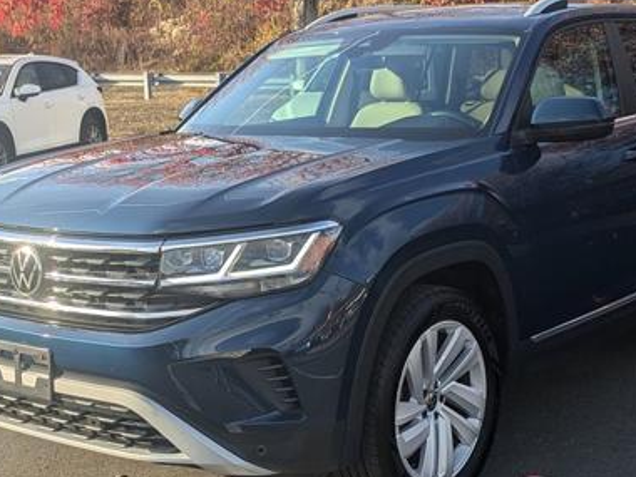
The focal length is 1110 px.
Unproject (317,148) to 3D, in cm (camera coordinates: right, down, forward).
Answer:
(0, -35, 427)

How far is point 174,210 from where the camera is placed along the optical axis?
3.57 m

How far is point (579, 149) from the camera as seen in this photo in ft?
15.1

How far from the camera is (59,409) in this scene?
3641mm

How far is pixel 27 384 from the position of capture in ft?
12.0

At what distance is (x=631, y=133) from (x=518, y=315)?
4.07ft

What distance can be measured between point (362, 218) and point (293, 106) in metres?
1.47

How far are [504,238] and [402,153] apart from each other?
507mm

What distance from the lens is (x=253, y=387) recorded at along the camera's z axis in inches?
135

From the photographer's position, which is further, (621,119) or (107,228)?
(621,119)

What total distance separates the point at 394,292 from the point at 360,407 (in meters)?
0.39

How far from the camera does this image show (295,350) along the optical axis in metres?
3.41

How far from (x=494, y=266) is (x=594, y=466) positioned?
925mm

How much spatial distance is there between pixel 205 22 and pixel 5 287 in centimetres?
2804

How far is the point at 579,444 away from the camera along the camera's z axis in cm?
456

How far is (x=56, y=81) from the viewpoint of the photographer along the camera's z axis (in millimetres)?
15259

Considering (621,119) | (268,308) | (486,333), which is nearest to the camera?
(268,308)

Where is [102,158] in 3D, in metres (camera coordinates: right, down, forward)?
(-0.85, -0.32, 4.43)

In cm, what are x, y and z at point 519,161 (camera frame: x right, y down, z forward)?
(78, -30, 428)

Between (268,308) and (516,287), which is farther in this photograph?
(516,287)

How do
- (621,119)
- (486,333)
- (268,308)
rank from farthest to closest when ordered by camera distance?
(621,119) → (486,333) → (268,308)

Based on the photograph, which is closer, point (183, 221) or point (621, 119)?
point (183, 221)

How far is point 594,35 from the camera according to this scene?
16.6 feet
